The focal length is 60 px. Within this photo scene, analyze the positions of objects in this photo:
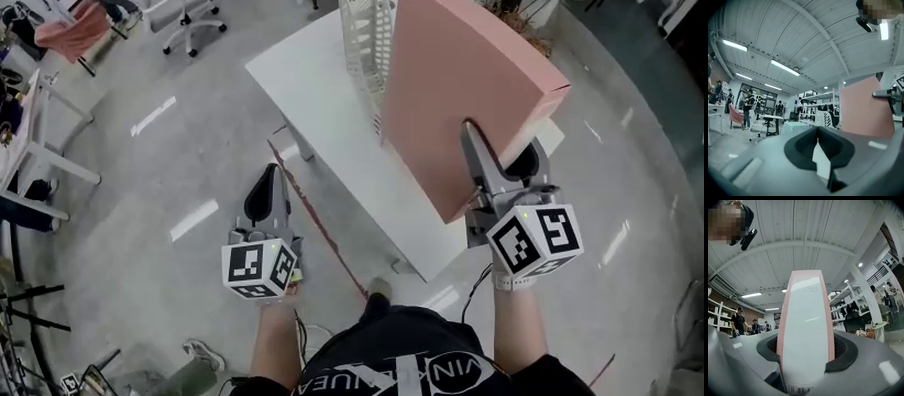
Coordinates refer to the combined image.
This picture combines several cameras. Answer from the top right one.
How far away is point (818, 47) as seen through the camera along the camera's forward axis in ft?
4.579

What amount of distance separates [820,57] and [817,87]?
6.307 feet

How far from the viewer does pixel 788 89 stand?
196.13 inches

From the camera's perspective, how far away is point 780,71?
9.108 ft

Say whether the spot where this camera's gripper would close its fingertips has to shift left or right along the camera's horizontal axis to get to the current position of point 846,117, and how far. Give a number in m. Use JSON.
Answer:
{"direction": "right", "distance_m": 0.171}

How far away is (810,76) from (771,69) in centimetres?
211.2

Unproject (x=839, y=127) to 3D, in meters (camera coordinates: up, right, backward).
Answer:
(-0.907, 0.963, -1.439)

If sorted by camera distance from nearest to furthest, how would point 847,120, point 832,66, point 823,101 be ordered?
1. point 847,120
2. point 832,66
3. point 823,101

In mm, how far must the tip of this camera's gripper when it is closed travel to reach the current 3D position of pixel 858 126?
217

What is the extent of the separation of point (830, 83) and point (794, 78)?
2.041 metres

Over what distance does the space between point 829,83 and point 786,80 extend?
2645 millimetres

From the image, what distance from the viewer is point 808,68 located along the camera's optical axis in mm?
2400

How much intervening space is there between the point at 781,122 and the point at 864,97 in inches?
213.24

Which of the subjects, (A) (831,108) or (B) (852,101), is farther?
(A) (831,108)

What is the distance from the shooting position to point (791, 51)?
5.443 ft

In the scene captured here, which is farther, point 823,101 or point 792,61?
point 823,101

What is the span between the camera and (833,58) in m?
1.630

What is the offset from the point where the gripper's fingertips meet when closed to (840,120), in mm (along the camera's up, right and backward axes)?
(-820, 1231, -1736)

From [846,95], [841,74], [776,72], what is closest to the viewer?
[846,95]

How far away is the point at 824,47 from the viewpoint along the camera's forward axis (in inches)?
52.43

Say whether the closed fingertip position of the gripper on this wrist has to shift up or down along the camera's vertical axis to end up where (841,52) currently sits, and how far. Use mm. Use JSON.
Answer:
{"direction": "up", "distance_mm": 1532}

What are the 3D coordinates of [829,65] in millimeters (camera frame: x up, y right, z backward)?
(1307, 885, -2002)

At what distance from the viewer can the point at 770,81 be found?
370.1 cm

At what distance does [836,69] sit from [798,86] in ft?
9.441

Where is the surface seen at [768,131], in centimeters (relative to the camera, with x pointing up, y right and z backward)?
(-155.0, -180.7, -235.7)

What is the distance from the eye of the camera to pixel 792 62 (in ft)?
7.219

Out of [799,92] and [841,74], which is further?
[799,92]
